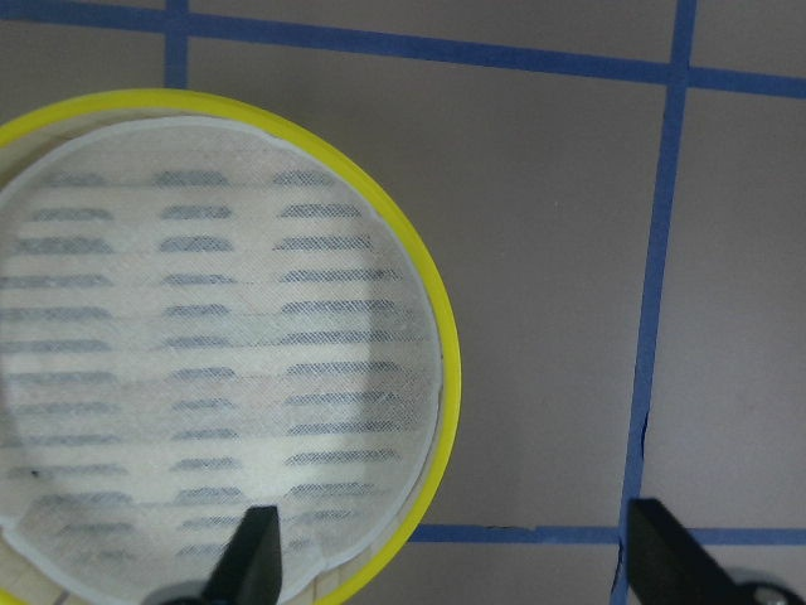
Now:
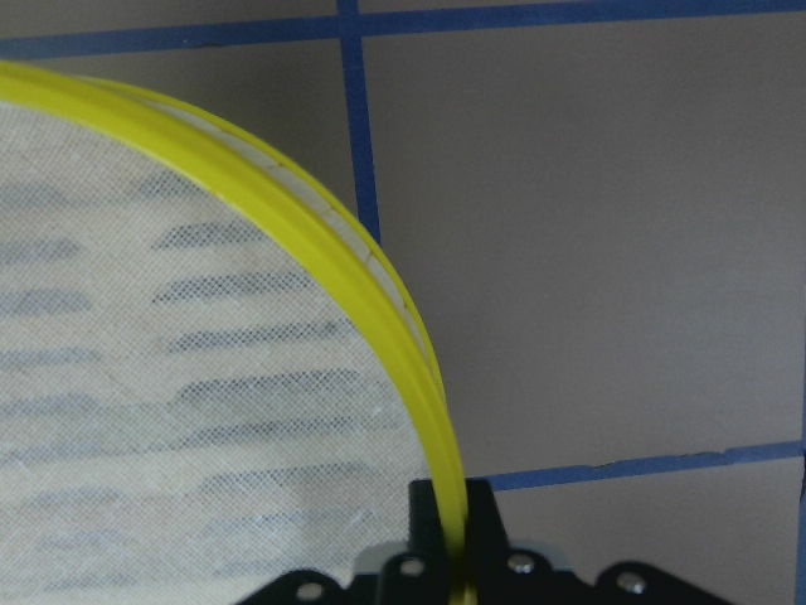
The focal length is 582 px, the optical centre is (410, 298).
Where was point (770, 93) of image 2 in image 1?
[612, 161]
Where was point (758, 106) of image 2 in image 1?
[599, 173]
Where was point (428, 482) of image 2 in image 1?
moved
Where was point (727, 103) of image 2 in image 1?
[567, 165]
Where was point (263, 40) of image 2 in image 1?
[77, 22]
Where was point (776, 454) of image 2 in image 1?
[589, 538]
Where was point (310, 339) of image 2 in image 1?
moved
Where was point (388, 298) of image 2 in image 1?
moved
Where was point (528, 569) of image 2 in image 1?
on the gripper
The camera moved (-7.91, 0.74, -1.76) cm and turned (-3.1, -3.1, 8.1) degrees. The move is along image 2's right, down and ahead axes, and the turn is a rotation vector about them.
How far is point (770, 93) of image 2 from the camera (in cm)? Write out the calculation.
Match in image 1: (612, 161)
Lens distortion: small
Corrected for the turn = (612, 161) rotated by (3.1, 3.1, -8.1) degrees = (627, 94)
Parallax in x = 627 − 770 = -143 px
Pixels from centre = 627 − 410 = 217 px
Depth = (focal length × move right − pixels from centre × move ahead) / parallax = (582 × (-7.91) − 217 × (-1.76)) / (-143) = (-4603.62 − (-381.92)) / (-143) = -4221.7 / (-143) = 29.5 cm
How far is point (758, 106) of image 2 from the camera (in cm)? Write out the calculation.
Match in image 1: (599, 173)
Lens distortion: small
Corrected for the turn = (599, 173) rotated by (3.1, 3.1, -8.1) degrees = (615, 108)
Parallax in x = 615 − 758 = -143 px
Pixels from centre = 615 − 410 = 205 px
Depth = (focal length × move right − pixels from centre × move ahead) / parallax = (582 × (-7.91) − 205 × (-1.76)) / (-143) = (-4603.62 − (-360.8)) / (-143) = -4242.82 / (-143) = 29.7 cm
